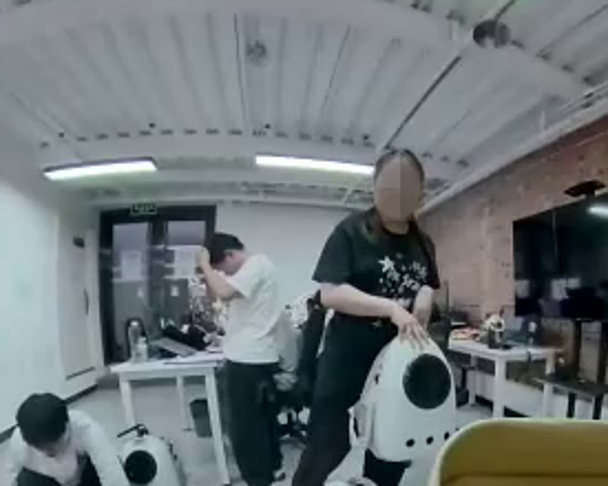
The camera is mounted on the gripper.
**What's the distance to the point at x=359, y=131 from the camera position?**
I'd say 366 cm.

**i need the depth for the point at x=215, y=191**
Approximately 487 cm.

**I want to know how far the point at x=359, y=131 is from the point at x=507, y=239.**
~190 cm

